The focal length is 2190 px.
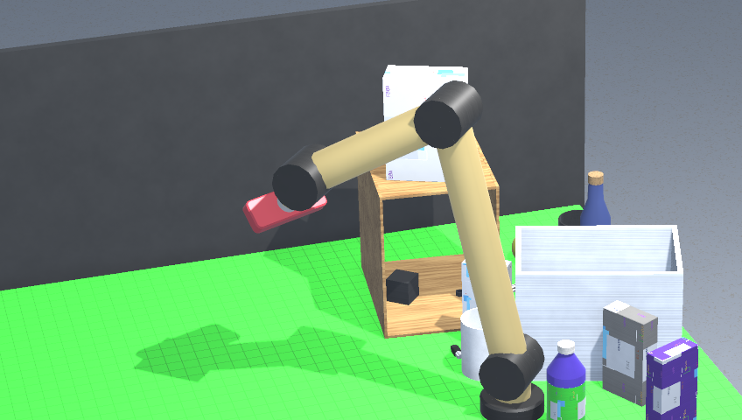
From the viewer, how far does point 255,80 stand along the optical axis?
4380 mm

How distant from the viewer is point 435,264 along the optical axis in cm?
444.7

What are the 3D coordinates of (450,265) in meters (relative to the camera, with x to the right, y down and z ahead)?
(0.161, 0.113, 4.442)

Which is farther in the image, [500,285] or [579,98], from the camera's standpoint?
[579,98]

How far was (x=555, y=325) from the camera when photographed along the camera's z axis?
13.008ft

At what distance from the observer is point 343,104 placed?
445.2 centimetres

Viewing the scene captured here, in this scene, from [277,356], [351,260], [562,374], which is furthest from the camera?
[351,260]

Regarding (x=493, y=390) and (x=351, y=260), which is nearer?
(x=493, y=390)

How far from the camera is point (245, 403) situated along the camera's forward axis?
3.980 meters

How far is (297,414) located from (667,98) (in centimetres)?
317.3

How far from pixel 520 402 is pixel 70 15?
13.765 feet

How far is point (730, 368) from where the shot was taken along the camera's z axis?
5298mm

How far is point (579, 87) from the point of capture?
4.577 m

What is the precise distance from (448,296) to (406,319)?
126 mm

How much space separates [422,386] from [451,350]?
0.137 m

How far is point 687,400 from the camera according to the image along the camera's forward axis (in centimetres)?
378.0

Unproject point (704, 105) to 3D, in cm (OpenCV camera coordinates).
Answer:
(103.5, -32.4, 678.2)
